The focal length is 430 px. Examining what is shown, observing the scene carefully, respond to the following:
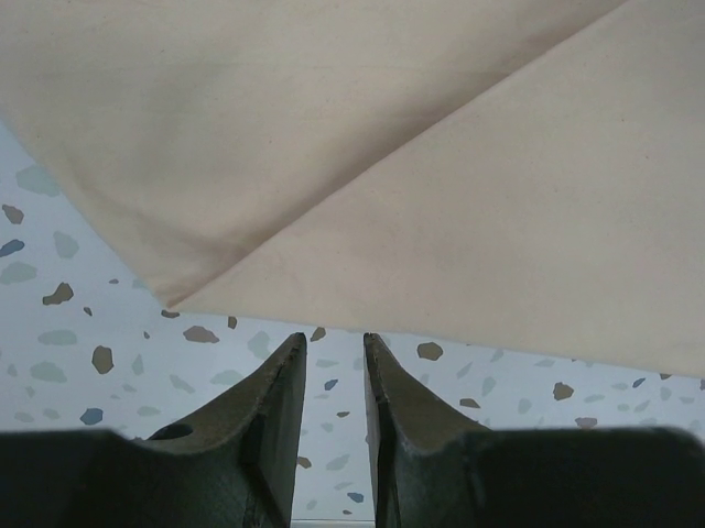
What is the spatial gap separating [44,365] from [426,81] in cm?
27.5

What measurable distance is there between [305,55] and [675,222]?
0.817 feet

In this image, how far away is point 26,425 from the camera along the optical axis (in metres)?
0.269

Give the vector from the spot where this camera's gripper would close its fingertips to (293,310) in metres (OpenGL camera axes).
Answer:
(-0.032, -0.002, -0.113)

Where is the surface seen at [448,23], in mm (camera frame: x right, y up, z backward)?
(44, 121, -211)

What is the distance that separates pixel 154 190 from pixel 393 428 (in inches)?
7.92

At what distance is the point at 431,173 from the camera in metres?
0.239

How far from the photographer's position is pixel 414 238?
0.253 meters

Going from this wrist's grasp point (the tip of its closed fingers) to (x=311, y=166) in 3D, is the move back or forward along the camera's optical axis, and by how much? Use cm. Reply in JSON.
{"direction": "forward", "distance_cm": 8.2}

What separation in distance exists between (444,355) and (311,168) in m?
0.152

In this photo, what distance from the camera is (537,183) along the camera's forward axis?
0.250m

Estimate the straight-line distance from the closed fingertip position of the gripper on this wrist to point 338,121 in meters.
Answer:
0.125

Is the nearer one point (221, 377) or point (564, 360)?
point (221, 377)

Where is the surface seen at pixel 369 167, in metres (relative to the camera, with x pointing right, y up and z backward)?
(0.005, 0.054, -0.234)

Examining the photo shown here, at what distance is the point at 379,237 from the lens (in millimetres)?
250

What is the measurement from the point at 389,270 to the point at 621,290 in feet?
0.533

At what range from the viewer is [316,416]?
295 mm

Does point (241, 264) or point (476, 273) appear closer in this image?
point (241, 264)

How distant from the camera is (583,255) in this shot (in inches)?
10.73

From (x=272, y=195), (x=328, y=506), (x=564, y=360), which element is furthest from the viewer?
(x=328, y=506)

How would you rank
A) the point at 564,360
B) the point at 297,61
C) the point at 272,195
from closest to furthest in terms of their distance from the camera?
the point at 297,61 < the point at 272,195 < the point at 564,360

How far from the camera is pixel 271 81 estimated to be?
21.2cm

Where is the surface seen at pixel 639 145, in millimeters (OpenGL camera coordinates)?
(164, 71, -249)

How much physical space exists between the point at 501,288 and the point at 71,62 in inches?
10.32

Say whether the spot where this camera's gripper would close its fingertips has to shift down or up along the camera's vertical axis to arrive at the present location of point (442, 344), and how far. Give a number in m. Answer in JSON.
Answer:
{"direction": "down", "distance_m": 0.027}

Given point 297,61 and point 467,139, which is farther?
point 467,139

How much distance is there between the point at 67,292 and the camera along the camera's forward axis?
0.239 m
